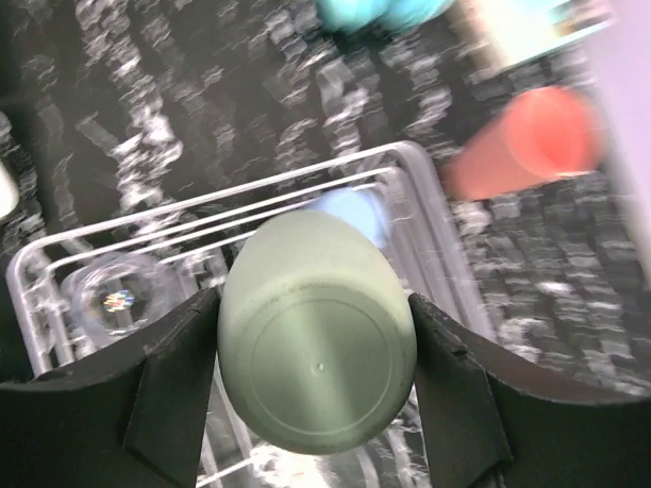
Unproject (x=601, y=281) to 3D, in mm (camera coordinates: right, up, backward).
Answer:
(359, -48, -536)

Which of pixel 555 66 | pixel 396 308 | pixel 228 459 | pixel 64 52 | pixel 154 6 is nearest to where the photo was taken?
pixel 396 308

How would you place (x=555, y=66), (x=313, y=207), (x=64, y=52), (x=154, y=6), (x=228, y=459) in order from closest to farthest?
(x=313, y=207) < (x=228, y=459) < (x=64, y=52) < (x=154, y=6) < (x=555, y=66)

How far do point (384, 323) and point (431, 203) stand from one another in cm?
39.5

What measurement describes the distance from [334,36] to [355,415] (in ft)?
1.56

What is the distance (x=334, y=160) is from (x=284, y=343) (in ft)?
1.18

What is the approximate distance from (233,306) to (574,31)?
0.67m

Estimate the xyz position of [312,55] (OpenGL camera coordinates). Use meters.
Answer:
(-0.015, 0.216, -0.475)

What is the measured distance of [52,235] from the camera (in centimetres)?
36.5

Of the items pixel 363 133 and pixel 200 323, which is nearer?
pixel 200 323

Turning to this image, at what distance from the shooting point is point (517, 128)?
37.6 centimetres

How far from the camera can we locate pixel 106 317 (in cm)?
27.2

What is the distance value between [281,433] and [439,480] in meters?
0.04

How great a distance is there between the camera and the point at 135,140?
401 millimetres

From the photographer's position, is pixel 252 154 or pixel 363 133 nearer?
pixel 252 154

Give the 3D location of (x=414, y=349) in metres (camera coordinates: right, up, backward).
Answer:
(0.025, -0.029, -0.116)

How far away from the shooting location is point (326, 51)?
1.579 ft

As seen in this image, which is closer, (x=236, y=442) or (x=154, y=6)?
(x=236, y=442)

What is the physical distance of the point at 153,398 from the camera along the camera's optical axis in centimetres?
8.1

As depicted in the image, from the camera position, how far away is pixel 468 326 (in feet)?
1.53

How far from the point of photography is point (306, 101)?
0.46m

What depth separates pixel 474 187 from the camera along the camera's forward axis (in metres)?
0.48

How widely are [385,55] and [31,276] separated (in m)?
0.44
